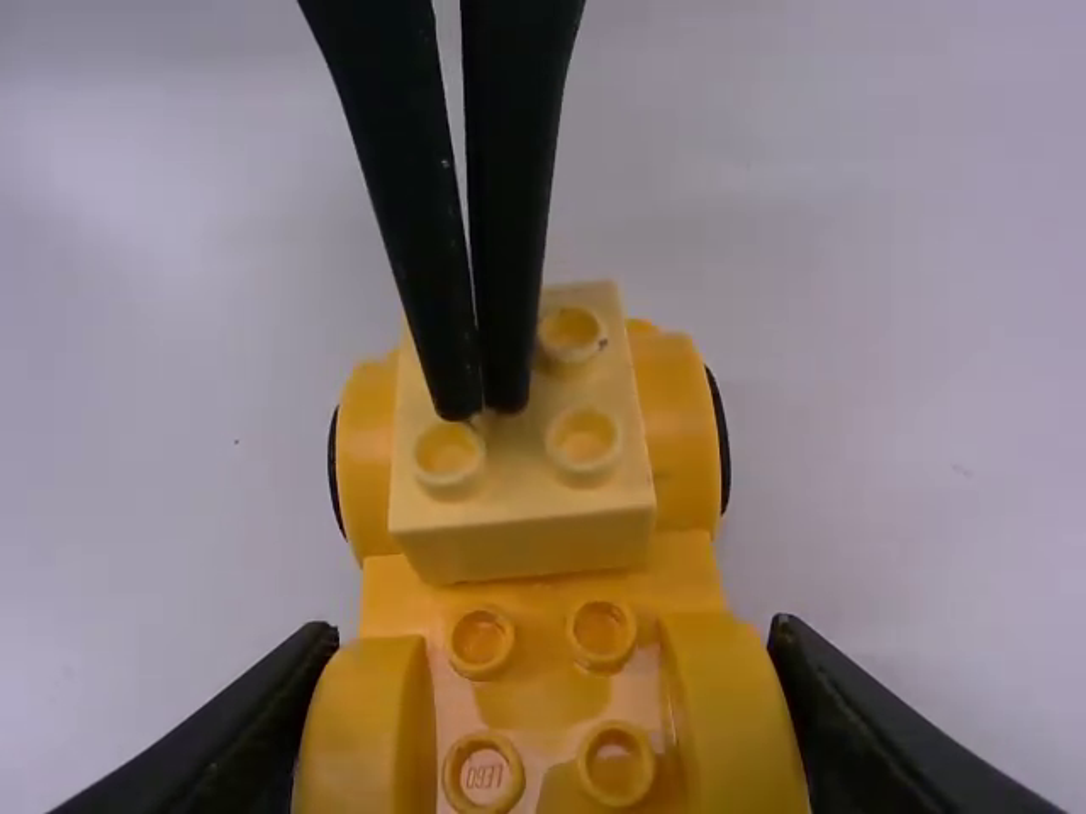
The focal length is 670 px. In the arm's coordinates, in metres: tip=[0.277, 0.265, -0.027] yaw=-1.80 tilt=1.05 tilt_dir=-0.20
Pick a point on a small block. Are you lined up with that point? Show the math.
Small block: pixel (523, 543)
Spot straight below the gripper: (549, 658)
Gap right in the picture ≈ -0.002 m
Gap up in the picture ≈ 0.008 m
Picture right, in the arm's axes = (cos(yaw), sin(yaw)) = (cos(-1.80), sin(-1.80)) = (-0.227, -0.974)
Picture up, in the arm's axes = (-sin(yaw), cos(yaw)) = (0.974, -0.227)
Move = gap right · picture right + gap up · picture up = -0.002 · (-0.227, -0.974) + 0.008 · (0.974, -0.227) = (0.008, 0.000) m
Goal = tip + move = (0.277, 0.265) + (0.008, 0.000) = (0.285, 0.265) m
Length of the move = √(0.008² + 0.000²) = 0.008 m
Lined up (within 0.02 m)? 0.008 < 0.02, so yes
